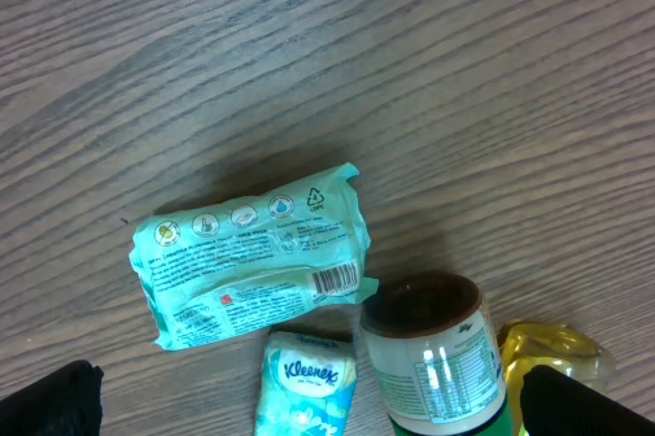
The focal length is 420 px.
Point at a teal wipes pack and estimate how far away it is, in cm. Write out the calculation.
Position in the image: (309, 370)
Edges: (261, 395), (349, 405)
Apparent size = √((349 − 261)² + (405 − 395)²) = 89 px
Real size ≈ 5.0 cm
Depth = focal length × real size ÷ apparent size = 420 × 5.0 ÷ 89 = 23.6 cm
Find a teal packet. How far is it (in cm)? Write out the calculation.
Position in the image: (249, 260)
Edges: (144, 290), (366, 229)
Apparent size = √((366 − 144)² + (290 − 229)²) = 230 px
Real size ≈ 12.0 cm
Depth = focal length × real size ÷ apparent size = 420 × 12.0 ÷ 230 = 21.9 cm
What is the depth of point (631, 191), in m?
0.25
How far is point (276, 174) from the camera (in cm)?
23.1
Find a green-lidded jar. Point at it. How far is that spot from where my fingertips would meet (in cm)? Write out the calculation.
Where the fingertips would meet: at (321, 386), depth ≈ 9.5 cm
Green-lidded jar: at (424, 322), depth ≈ 20.1 cm
Forward = object depth − fingertip depth = 20.1 − 9.5 = 10.6 cm
Right of the fingertips ≈ 4.9 cm
Down from the fingertips ≈ 0.9 cm
Straight-line distance = √(forward² + right² + down²) = √(10.6² + 4.9² + 0.9²) = 11.7 cm
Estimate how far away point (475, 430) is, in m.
0.20
